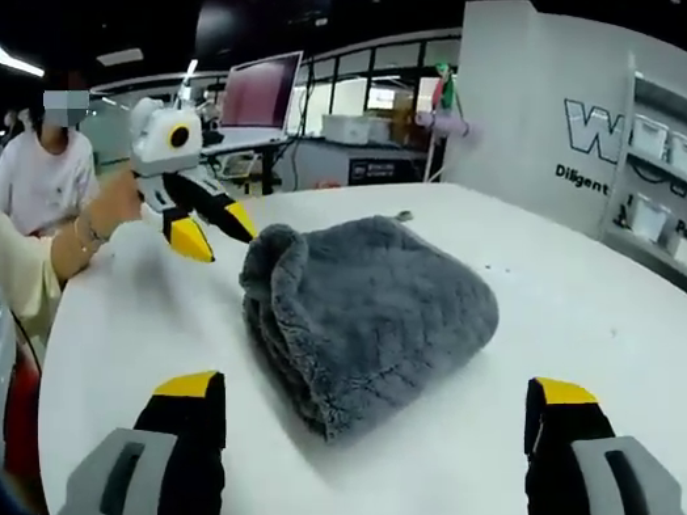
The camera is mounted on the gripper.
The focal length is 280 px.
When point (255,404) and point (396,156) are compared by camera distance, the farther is point (396,156).
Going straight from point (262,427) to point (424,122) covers 223.4 cm.
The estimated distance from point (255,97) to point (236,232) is 64.3 cm.
